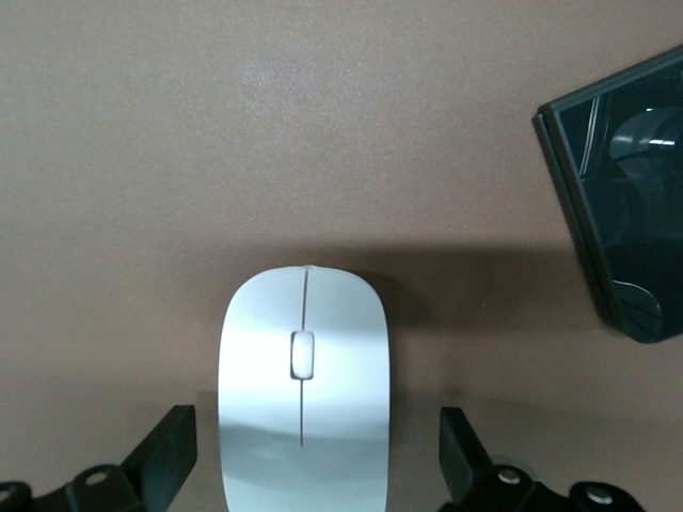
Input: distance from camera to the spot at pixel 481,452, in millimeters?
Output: 116mm
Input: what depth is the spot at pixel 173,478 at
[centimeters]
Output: 13.1cm
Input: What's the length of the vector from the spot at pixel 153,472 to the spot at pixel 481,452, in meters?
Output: 0.094m
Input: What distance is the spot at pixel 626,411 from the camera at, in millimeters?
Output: 155mm
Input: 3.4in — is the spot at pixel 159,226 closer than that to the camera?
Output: no
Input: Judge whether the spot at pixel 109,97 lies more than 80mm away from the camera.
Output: yes
